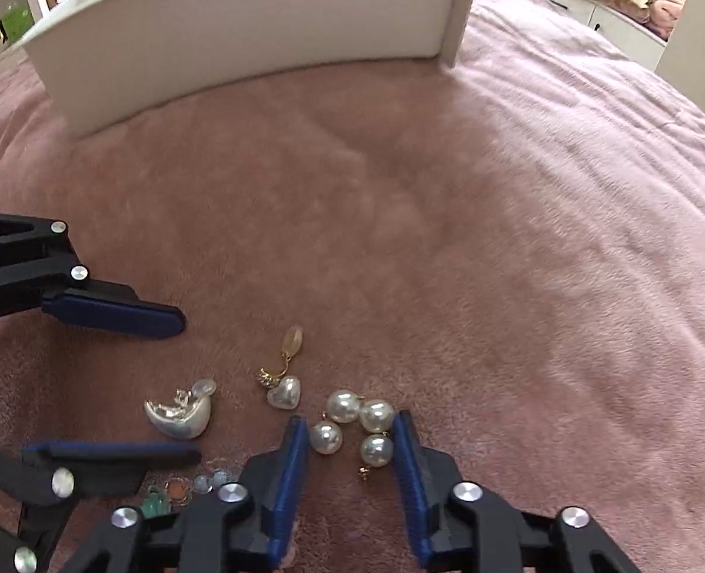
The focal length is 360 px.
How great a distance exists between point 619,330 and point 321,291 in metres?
0.134

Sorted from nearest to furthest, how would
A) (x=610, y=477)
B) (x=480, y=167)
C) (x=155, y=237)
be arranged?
(x=610, y=477)
(x=155, y=237)
(x=480, y=167)

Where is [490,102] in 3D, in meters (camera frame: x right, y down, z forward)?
(0.093, -0.129, 0.213)

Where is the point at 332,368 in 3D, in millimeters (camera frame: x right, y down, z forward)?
(-7, 29, 127)

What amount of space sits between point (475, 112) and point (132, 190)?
0.206 metres

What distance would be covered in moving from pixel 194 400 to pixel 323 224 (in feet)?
0.292

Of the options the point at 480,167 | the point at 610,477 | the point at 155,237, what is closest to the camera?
the point at 610,477

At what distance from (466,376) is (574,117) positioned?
0.763ft

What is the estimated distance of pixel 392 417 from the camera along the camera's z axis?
0.378 feet

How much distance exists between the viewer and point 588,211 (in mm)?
166

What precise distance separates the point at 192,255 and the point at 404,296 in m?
0.092

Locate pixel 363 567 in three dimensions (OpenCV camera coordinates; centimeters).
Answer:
(0.4, 9.1, 9.2)

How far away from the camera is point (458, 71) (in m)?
0.237

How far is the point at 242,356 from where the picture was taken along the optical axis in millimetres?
129

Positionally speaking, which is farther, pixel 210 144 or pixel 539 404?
pixel 210 144

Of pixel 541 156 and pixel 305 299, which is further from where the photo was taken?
pixel 541 156

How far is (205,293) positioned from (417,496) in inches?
4.37

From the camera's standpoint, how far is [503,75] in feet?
0.798

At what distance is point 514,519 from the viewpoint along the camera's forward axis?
0.061m

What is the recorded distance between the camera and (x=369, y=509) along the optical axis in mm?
103

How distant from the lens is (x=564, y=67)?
27.8 cm

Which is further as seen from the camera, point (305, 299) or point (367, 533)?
point (305, 299)

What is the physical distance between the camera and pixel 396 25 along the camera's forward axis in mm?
206
